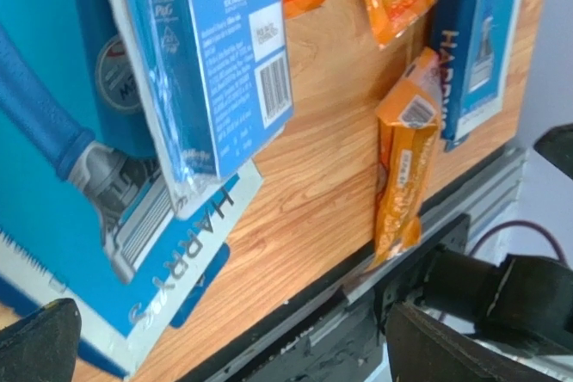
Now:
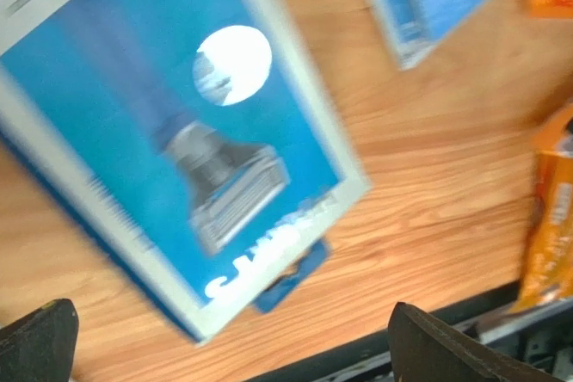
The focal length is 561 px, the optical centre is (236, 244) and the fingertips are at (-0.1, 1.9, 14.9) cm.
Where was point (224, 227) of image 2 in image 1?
[135, 250]
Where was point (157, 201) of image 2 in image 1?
[65, 238]
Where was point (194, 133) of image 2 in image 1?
[94, 155]
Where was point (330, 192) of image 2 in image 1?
[228, 193]
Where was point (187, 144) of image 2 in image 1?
[89, 169]
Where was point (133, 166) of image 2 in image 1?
[34, 203]
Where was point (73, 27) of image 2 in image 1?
out of view
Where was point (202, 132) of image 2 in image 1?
[101, 153]
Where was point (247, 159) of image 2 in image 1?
[150, 174]
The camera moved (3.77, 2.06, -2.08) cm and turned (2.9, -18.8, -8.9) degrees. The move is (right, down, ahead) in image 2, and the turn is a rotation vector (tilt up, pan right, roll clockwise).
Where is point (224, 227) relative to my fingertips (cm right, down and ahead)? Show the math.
Match in image 1: (135, 250)
Lens distortion: small
Without the rotation = (135, 250) rotated by (-2.9, 18.8, 8.9) degrees = (318, 277)
Parallax in x = 318 - 224 = 94 px
Pixels from centre = 318 - 236 = 82 px
Depth = (focal length * move right - pixels from centre * move ahead) / parallax = (561 * 3.77 - 82 * (-2.08)) / 94 = (2114.97 - (-170.56)) / 94 = 2285.53 / 94 = 24.3 cm
Right of the camera = (x - centre x) * depth / focal length = (224 - 236) * 24.3 / 561 = -0.5 cm
Down from the camera = (y - centre y) * depth / focal length = (227 - 244) * 24.3 / 561 = -0.7 cm
Offset = (right, down, depth) - fingertips = (-0.5, -0.7, 24.3) - (-0.1, 1.9, 14.9) = (-0.4, -2.6, 9.4) cm
Between the fingers? no
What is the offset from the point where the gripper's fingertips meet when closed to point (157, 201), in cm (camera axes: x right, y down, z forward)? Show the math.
Match in image 1: (65, 238)
Lens distortion: small
Without the rotation = (65, 238) rotated by (-2.9, 18.8, 8.9) degrees = (254, 255)
Parallax in x = 254 - 157 = 97 px
Pixels from centre = 254 - 236 = 18 px
Depth = (focal length * move right - pixels from centre * move ahead) / parallax = (561 * 3.77 - 18 * (-2.08)) / 97 = (2114.97 - (-37.44)) / 97 = 2152.41 / 97 = 22.2 cm
Right of the camera = (x - centre x) * depth / focal length = (157 - 236) * 22.2 / 561 = -3.1 cm
Down from the camera = (y - centre y) * depth / focal length = (201 - 244) * 22.2 / 561 = -1.7 cm
Offset = (right, down, depth) - fingertips = (-3.1, -1.7, 22.2) - (-0.1, 1.9, 14.9) = (-3.0, -3.6, 7.3) cm
Between the fingers? no
